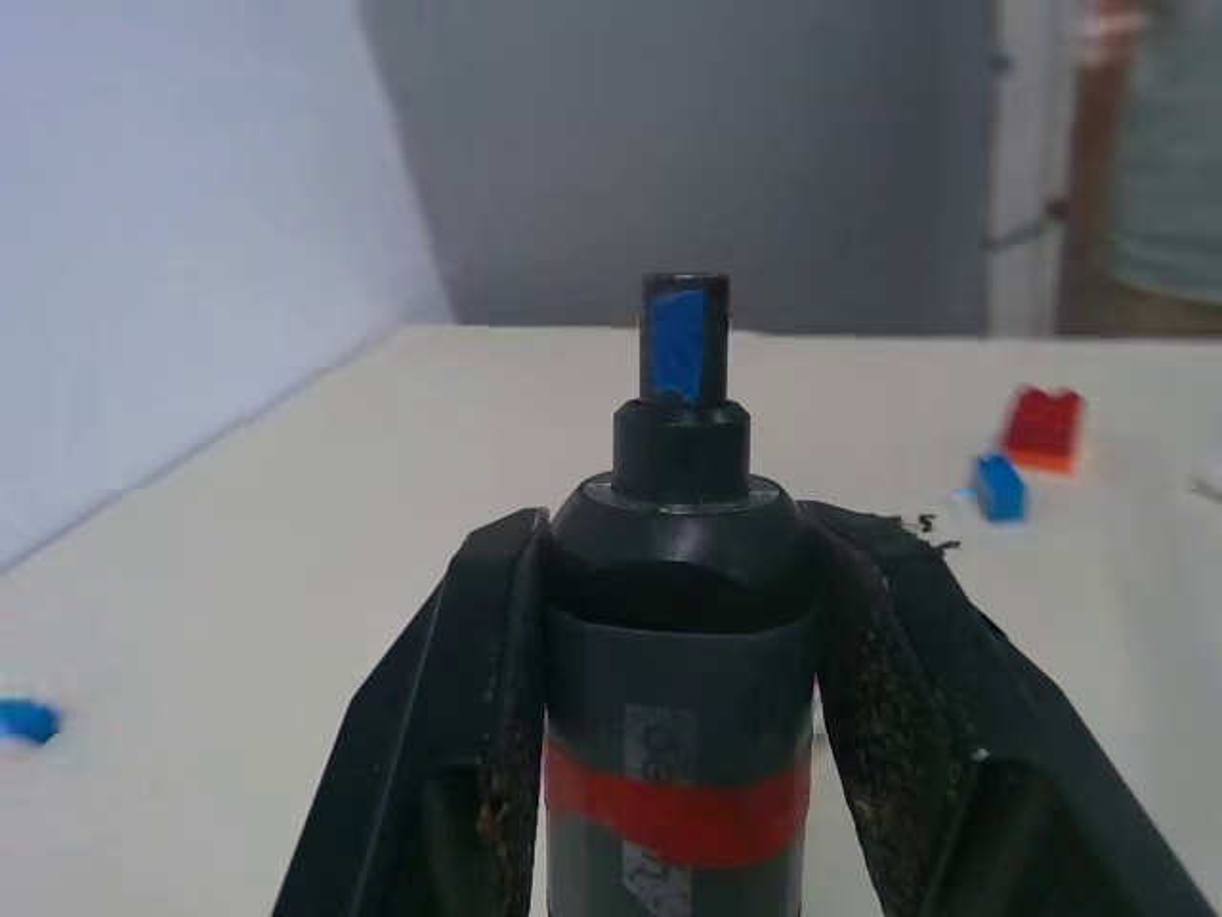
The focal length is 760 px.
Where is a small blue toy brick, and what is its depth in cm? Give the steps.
Location: (999, 486)
Endpoints: (999, 455), (999, 520)
Size in pixels = 520 − 455 = 65 px
Physical size ≈ 3.3 cm
Depth = focal length × physical size ÷ size in pixels = 760 × 3.3 ÷ 65 = 38.6 cm
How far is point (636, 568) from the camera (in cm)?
8.1
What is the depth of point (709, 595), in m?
0.079
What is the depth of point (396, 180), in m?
0.875
